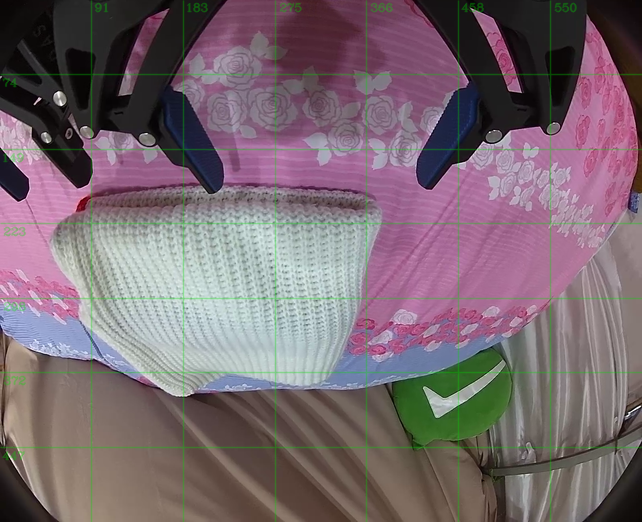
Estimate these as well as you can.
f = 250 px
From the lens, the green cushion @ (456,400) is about 453 millimetres away.
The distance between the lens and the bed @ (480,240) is 183 millimetres.
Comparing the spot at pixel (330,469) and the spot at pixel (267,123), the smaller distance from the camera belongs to the spot at pixel (267,123).
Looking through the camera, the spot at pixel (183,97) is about 63 millimetres away.
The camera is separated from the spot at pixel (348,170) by 133 millimetres.
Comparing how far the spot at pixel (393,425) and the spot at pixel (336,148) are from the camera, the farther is the spot at pixel (393,425).
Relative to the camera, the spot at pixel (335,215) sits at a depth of 125 millimetres.
